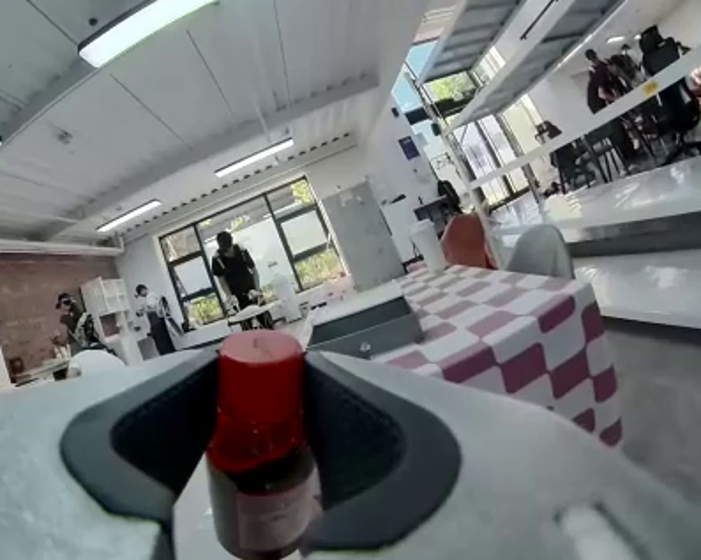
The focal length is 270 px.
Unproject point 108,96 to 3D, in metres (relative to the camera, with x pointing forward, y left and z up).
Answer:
(1.255, 1.944, 1.497)

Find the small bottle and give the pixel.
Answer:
[262, 453]

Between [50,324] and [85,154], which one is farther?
[50,324]

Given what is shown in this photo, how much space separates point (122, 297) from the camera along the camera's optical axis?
377.5 centimetres

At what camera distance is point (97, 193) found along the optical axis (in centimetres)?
247.3

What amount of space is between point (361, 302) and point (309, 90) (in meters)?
3.18

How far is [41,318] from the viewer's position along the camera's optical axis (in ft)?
7.53

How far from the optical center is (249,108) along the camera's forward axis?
8.357ft

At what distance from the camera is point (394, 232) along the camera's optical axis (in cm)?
468.8

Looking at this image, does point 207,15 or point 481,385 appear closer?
point 481,385

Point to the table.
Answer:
(509, 308)

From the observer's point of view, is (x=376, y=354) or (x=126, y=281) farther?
(x=126, y=281)

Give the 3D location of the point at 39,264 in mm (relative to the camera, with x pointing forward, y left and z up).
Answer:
(2366, 4702, -50)

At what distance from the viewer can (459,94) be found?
485.2cm

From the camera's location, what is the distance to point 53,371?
202.4cm

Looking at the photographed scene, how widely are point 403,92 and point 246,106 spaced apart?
12.401 feet

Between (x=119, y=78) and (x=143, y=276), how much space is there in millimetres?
3724

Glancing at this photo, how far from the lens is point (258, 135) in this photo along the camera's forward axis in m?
2.87

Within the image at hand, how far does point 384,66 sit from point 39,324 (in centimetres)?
604.4
